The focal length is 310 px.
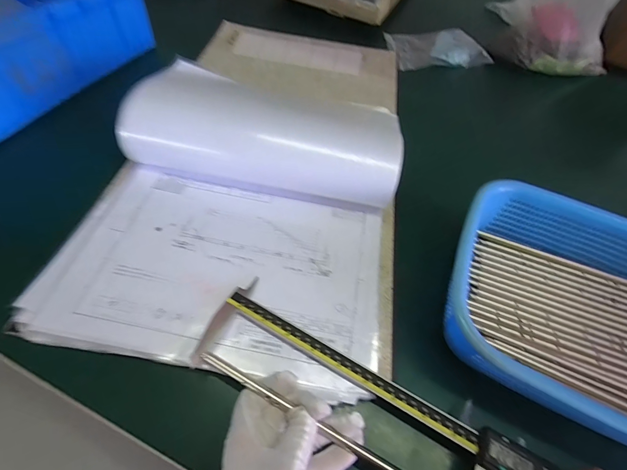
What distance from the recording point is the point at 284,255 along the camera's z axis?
1.094ft

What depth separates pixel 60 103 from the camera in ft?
1.455

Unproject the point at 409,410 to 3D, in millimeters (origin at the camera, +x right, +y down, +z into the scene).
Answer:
(77, 142, 250)

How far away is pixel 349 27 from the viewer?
643 mm

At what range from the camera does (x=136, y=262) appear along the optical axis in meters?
0.312

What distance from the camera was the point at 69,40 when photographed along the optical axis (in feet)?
1.392

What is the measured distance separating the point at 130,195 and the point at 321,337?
0.267 metres

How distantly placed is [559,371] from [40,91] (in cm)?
68.0

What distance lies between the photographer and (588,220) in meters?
0.324

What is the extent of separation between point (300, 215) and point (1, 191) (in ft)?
1.245

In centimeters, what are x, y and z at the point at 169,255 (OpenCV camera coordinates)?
(-14.9, 2.1, 32.0)

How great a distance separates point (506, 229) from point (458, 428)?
0.753 ft

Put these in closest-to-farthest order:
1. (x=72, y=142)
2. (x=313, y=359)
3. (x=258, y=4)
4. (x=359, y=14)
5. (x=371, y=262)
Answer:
(x=313, y=359)
(x=371, y=262)
(x=72, y=142)
(x=359, y=14)
(x=258, y=4)

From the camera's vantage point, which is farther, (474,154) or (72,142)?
(474,154)

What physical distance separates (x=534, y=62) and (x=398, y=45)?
0.248 metres

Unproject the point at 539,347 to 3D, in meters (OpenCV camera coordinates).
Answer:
(0.211, 0.105, 0.290)

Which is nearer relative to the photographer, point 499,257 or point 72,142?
point 499,257

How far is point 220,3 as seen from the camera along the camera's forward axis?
678mm

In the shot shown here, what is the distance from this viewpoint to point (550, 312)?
31.5 centimetres

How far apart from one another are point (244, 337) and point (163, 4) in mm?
751

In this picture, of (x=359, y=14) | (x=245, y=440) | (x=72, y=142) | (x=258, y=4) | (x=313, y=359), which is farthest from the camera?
(x=258, y=4)

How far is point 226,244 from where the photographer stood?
0.334 m

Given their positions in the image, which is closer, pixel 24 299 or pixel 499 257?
pixel 24 299
